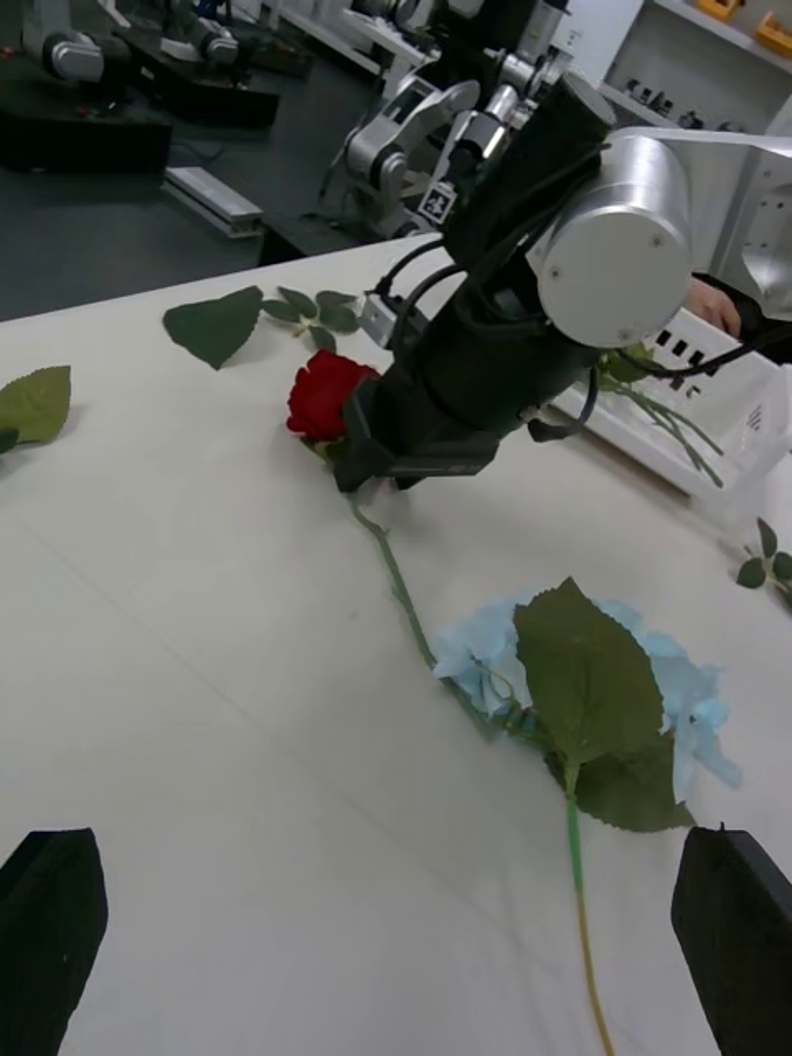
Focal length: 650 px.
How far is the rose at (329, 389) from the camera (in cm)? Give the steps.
True span ≈ 6.9 cm
Edge pixels: (304, 436), (347, 358)
Span in the image = √((347 − 304)² + (436 − 358)²) = 89 px
Distance from the camera = focal length × true span ÷ span in the image = 650 × 6.9 ÷ 89 = 50.4 cm
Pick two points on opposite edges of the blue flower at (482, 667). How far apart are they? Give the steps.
True span ≈ 6.5 cm
Edge pixels: (482, 711), (483, 606)
Span in the image = √((483 − 482)² + (711 − 606)²) = 105 px
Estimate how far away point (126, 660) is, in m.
0.330
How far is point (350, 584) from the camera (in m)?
0.427
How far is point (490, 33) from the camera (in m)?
1.875
